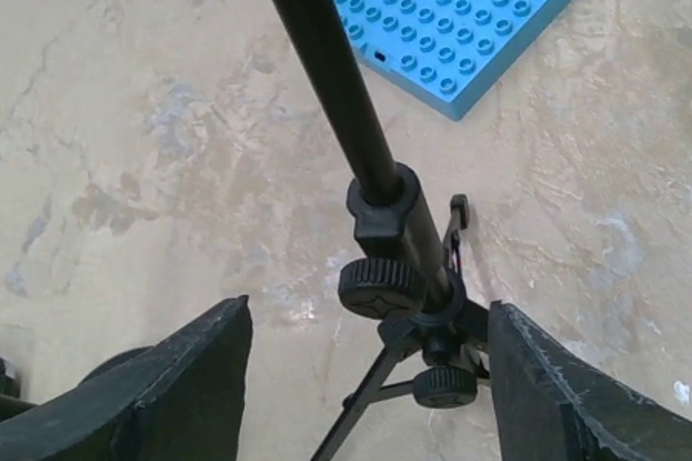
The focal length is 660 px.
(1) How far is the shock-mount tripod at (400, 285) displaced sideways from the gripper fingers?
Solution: 7 millimetres right, more or less.
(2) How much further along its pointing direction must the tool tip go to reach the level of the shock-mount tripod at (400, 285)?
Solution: Roughly 14 millimetres ahead of the tips.
